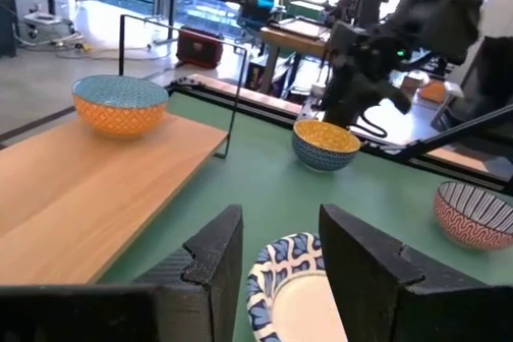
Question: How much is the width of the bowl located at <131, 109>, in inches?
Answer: approximately 4.3in

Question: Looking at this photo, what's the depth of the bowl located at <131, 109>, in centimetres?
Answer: approximately 40.9cm

